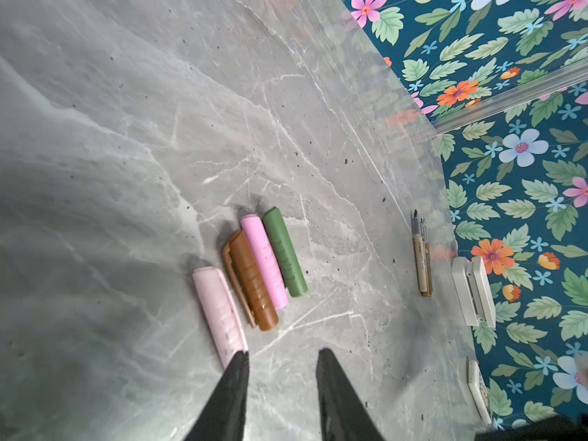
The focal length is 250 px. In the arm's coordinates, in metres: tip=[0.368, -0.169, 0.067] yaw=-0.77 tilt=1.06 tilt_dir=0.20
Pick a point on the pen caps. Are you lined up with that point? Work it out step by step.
Pen caps: at (252, 267)
Spot straight below the gripper: (217, 354)
Offset right in the picture ≈ 0.015 m
Offset up in the picture ≈ 0.041 m
Picture right, in the arm's axes = (cos(yaw), sin(yaw)) = (cos(-0.77), sin(-0.77)) = (0.718, -0.696)
Picture up, in the arm's axes = (-sin(yaw), cos(yaw)) = (0.696, 0.718)
Move = offset right · picture right + offset up · picture up = 0.015 · (0.718, -0.696) + 0.041 · (0.696, 0.718) = (0.039, 0.019) m
New position = tip + move = (0.368, -0.169) + (0.039, 0.019) = (0.407, -0.150) m
Distance to move = √(0.039² + 0.019²) = 0.043 m
Lined up (within 0.02 m)? 0.043 ≥ 0.02, so no
